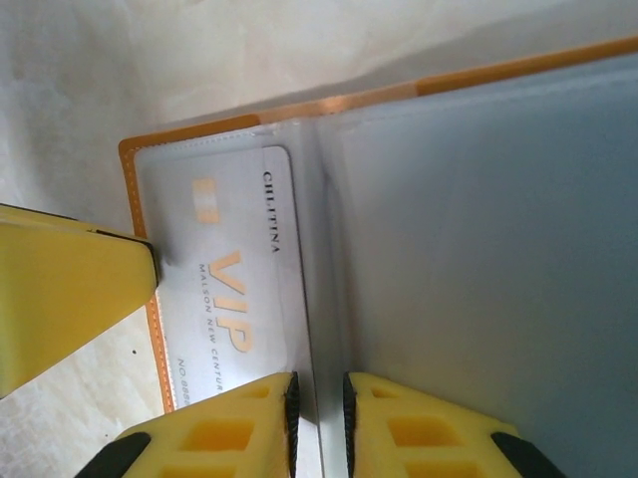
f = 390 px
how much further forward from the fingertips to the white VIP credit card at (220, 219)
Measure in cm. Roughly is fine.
2 cm
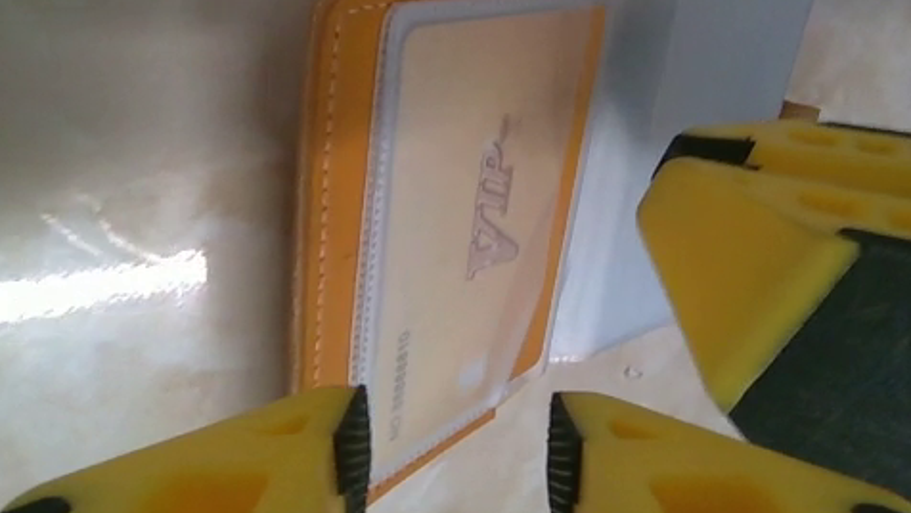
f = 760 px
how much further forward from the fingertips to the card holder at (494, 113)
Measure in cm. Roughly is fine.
6 cm
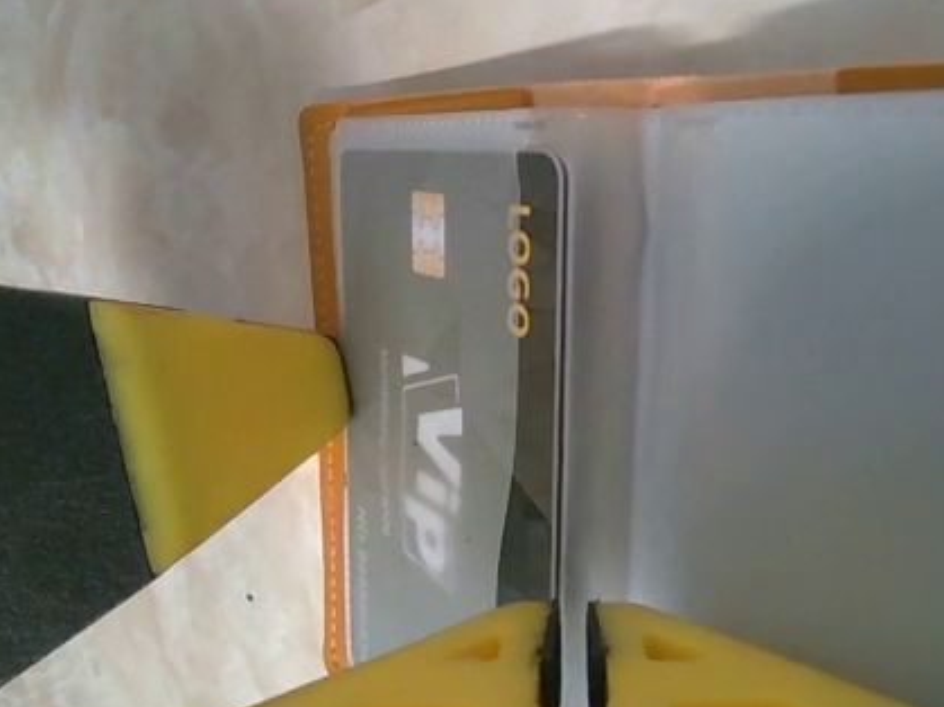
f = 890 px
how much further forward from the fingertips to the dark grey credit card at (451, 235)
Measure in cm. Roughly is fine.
4 cm
